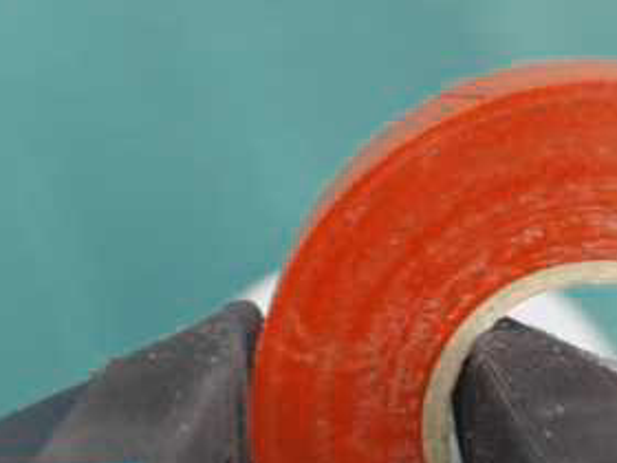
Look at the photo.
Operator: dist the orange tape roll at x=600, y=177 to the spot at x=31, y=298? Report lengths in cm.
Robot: 16.7 cm
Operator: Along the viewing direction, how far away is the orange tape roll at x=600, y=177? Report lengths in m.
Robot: 0.126 m
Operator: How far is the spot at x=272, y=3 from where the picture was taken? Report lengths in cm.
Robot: 27.0 cm
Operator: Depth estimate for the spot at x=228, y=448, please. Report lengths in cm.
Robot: 13.9 cm
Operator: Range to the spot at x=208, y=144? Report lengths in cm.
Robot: 27.0 cm
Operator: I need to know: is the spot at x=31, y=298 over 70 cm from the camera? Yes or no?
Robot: no
